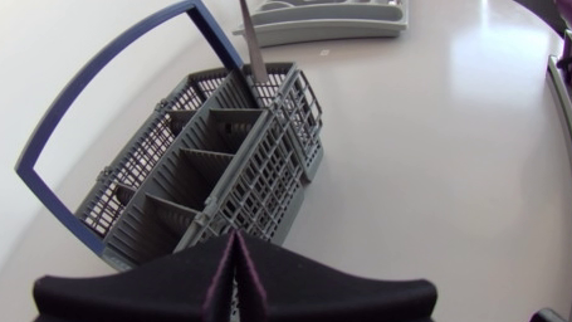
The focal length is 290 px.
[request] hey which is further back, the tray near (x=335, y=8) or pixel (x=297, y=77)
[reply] the tray near (x=335, y=8)
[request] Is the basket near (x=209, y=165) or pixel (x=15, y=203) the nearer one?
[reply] the basket near (x=209, y=165)
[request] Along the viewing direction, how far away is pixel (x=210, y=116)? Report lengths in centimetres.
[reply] 25.0 cm
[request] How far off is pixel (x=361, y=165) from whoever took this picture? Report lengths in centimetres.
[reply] 30.2 cm
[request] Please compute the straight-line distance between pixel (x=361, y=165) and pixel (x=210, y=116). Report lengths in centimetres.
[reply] 16.5 cm
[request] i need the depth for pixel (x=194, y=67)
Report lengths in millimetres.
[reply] 654 mm
